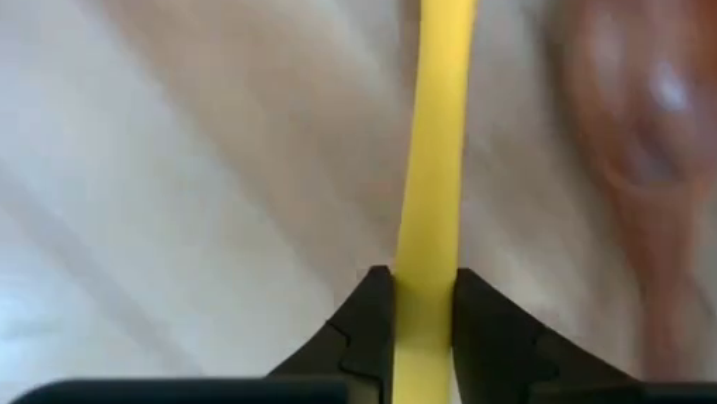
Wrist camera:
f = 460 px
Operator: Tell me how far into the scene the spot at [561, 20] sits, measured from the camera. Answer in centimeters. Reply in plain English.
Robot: The estimated depth of the spot at [561, 20] from the camera is 10.2 centimeters.
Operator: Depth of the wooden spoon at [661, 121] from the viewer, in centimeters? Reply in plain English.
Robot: In this image, the depth of the wooden spoon at [661, 121] is roughly 9.6 centimeters.
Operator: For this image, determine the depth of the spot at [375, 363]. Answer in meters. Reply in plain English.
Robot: Relative to the camera, the spot at [375, 363] sits at a depth of 0.063 meters.
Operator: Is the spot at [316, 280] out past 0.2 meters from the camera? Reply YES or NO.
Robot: NO
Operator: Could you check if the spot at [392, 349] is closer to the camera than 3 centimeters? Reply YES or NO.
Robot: NO
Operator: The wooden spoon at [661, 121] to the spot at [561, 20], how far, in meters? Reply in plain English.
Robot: The 3D distance between the wooden spoon at [661, 121] and the spot at [561, 20] comes to 0.031 meters.
